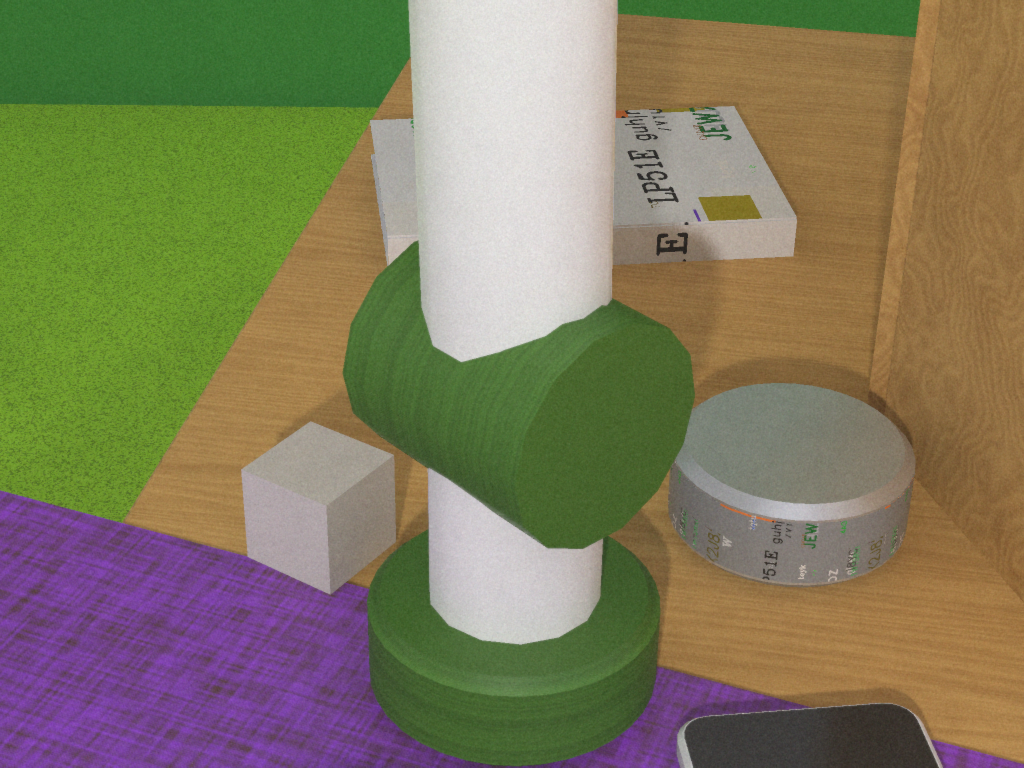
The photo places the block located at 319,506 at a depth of 0.62 m.
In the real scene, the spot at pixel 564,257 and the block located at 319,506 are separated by 0.16 m, point to point.
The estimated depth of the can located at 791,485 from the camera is 0.64 m.
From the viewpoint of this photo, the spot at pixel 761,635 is 0.63 m away.
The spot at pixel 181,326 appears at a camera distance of 2.40 m.
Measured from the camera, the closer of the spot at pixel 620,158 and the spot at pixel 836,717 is the spot at pixel 836,717.
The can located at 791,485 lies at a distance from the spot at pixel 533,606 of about 0.12 m.
